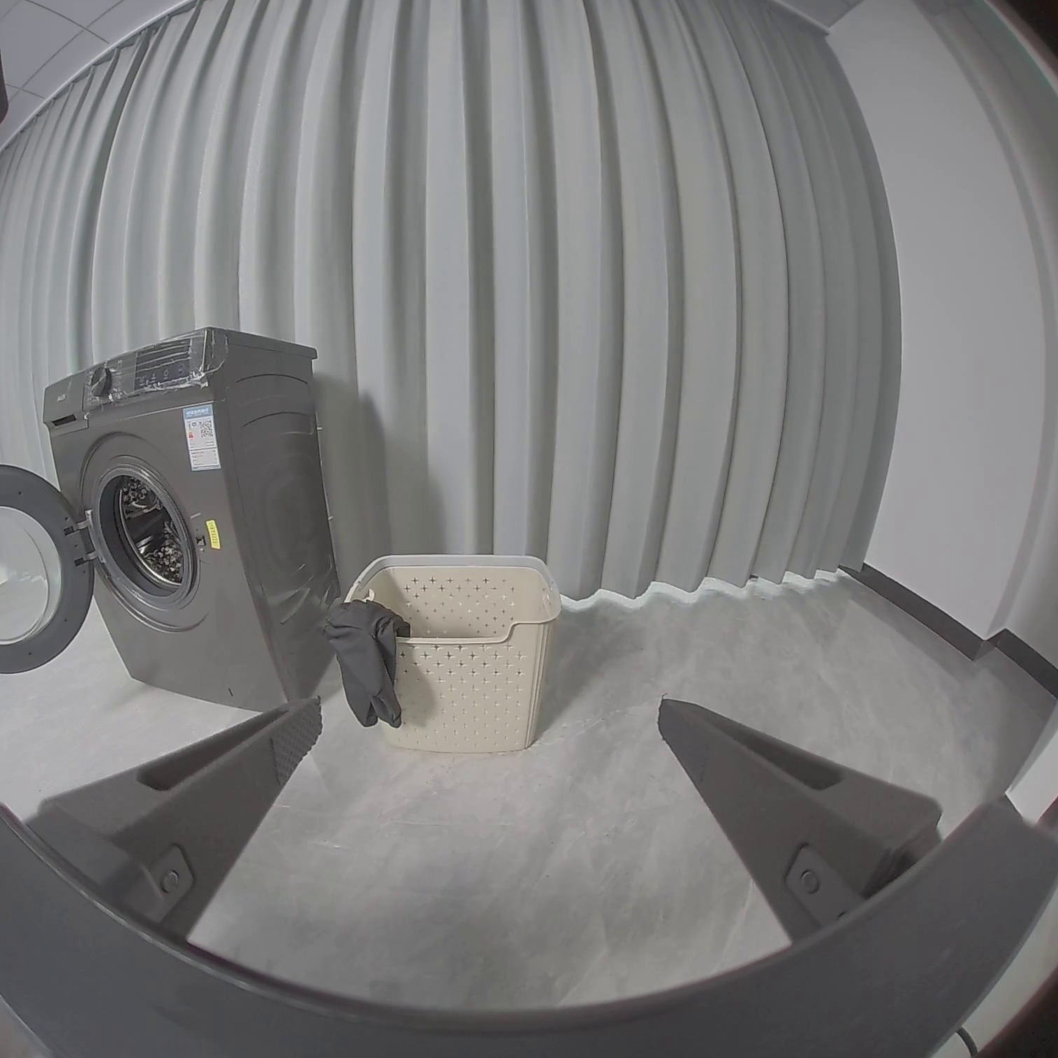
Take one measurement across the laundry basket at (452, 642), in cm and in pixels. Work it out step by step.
Actual size: about 42.1 cm
Edge pixels: (451, 751), (453, 555)
Apparent size = sqrt((453 - 451)^2 + (751 - 555)^2) = 196 px
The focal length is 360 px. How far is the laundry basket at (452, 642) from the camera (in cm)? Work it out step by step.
Distance from the camera = focal length * actual size / apparent size = 360 * 42.1 / 196 = 77.3 cm
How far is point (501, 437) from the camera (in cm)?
107.9
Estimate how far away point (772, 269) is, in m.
0.832
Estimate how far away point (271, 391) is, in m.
0.660
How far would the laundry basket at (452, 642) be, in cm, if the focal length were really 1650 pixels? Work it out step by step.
Distance from the camera = focal length * actual size / apparent size = 1650 * 42.1 / 196 = 354.4 cm
